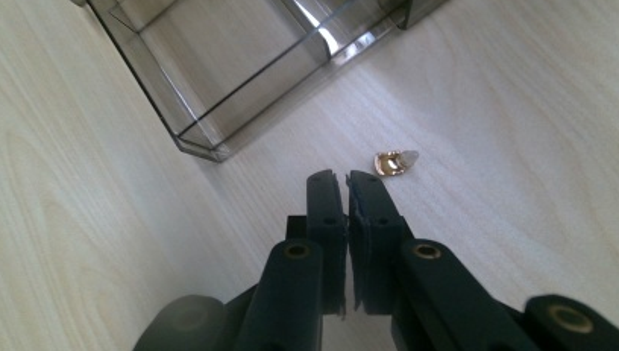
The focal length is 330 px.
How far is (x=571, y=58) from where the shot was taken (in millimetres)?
128

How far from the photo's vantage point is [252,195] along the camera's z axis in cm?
14.1

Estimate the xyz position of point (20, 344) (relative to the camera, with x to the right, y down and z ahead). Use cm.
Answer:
(-13.1, 7.7, 15.0)

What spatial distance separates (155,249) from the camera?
0.14m

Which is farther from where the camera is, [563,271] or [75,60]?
[75,60]

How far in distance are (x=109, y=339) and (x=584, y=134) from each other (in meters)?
0.21

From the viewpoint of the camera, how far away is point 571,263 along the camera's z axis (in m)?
0.12

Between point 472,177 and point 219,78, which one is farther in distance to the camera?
point 219,78

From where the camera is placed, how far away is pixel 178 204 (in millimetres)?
146

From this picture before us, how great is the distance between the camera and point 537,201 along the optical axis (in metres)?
0.12

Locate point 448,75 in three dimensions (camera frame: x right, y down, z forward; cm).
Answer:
(5.7, -4.1, 13.5)

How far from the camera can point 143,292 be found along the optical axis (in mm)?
143

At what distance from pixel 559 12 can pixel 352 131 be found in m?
0.09

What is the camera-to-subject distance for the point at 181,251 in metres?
0.14

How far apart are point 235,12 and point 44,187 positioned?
0.12 metres

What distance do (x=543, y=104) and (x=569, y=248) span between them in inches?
2.18

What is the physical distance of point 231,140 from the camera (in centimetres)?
14.6

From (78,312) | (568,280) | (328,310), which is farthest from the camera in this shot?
(78,312)

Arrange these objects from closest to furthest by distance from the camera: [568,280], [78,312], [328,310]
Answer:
[328,310], [568,280], [78,312]

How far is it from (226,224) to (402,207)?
7.4cm

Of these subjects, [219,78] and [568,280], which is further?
[219,78]

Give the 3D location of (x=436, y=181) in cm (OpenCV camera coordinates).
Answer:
(5.0, 0.2, 13.1)
